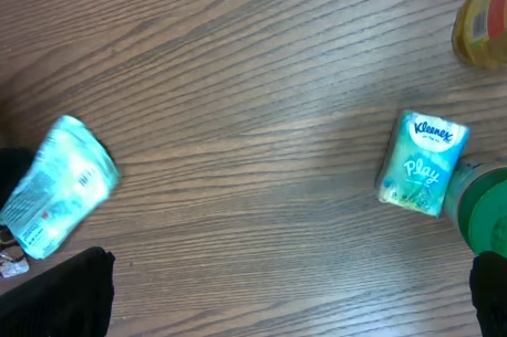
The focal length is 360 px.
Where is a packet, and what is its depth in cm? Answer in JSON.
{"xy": [68, 182], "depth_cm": 33.5}
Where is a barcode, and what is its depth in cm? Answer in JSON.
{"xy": [482, 18], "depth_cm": 21.9}
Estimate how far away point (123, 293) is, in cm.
36.5
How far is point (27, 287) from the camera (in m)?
0.069
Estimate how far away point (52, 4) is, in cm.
33.8
